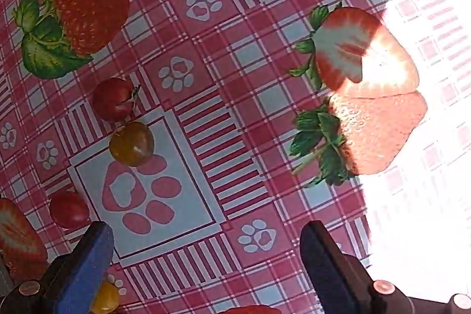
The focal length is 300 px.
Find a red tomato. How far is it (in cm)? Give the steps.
Position in the image: (113, 99)
Edges: (108, 121), (117, 77)
Size in pixels = √((117 - 108)² + (121 - 77)²) = 45 px
True size ≈ 2.3 cm
Distance = focal length × true size / size in pixels = 300 × 2.3 / 45 = 15.3 cm
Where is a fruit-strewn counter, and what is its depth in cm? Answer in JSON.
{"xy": [263, 18], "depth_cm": 14.5}
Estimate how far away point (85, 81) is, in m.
0.166
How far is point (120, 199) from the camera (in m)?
0.166
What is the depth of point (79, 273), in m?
0.079
